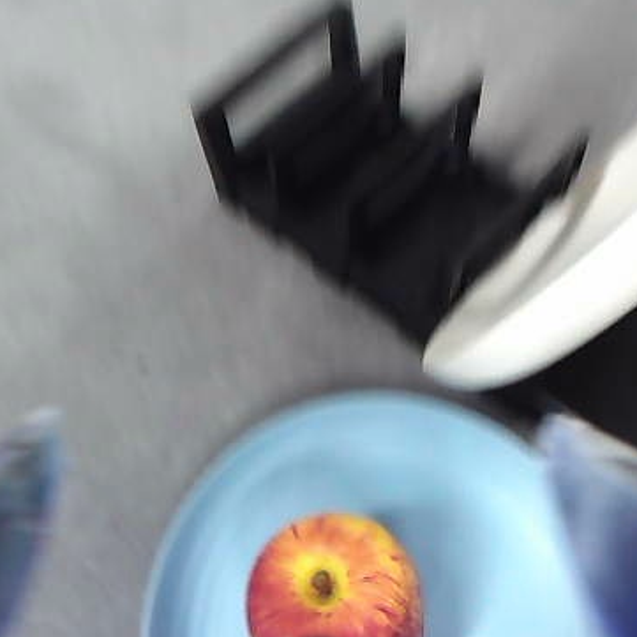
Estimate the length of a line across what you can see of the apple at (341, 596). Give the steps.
Physical span ~ 6.5 cm
Edge pixels: (251, 579), (421, 611)
Apparent span = sqrt((421 - 251)**2 + (611 - 579)**2) = 173 px
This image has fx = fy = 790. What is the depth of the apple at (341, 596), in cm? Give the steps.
Distance from the camera = focal length * physical span / apparent span = 790 * 6.5 / 173 = 29.7 cm
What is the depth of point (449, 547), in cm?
36.6
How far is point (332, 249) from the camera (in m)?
0.438
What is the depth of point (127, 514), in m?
0.394
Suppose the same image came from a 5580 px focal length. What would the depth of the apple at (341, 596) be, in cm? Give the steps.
Distance from the camera = focal length * physical span / apparent span = 5580 * 6.5 / 173 = 209.7 cm
